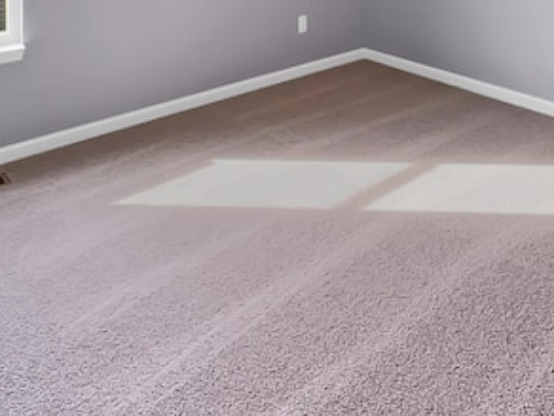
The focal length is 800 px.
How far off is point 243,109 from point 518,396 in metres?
3.09

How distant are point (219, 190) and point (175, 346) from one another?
136 cm

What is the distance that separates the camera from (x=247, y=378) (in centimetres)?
233

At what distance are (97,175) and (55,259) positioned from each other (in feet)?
2.98

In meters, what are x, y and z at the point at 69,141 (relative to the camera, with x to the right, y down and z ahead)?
(-1.13, -0.36, 4.28)

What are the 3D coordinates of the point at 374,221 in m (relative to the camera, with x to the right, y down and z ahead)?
(0.42, 0.05, 3.42)

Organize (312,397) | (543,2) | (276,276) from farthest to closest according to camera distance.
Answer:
(543,2) → (276,276) → (312,397)

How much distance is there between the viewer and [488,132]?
15.1 feet

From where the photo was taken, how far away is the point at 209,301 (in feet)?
9.05

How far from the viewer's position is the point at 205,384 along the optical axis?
2.30 metres

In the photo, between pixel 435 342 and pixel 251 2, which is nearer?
pixel 435 342

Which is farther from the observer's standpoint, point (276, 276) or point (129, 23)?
point (129, 23)

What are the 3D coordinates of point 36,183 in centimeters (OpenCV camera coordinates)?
(-114, -12, 376)

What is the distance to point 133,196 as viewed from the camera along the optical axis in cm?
364

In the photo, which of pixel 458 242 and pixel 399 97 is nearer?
pixel 458 242

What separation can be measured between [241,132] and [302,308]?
2042 millimetres

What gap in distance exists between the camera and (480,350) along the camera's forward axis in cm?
248

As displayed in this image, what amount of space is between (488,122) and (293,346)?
2.74 meters

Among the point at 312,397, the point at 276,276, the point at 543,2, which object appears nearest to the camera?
the point at 312,397

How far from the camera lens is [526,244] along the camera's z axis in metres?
3.20

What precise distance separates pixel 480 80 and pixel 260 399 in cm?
366

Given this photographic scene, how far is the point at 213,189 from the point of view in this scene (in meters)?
3.76

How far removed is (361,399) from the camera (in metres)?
2.24
